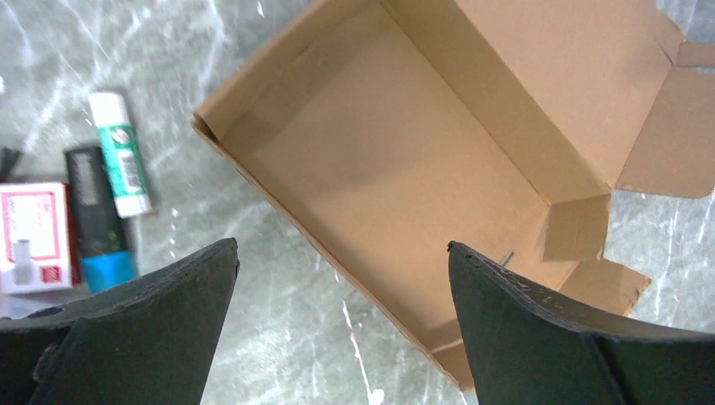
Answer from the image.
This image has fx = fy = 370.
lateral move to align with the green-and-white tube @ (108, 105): left 15.7 cm
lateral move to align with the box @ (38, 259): left 19.5 cm
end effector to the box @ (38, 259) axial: 3.4 cm
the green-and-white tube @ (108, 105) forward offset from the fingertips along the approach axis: 11.6 cm
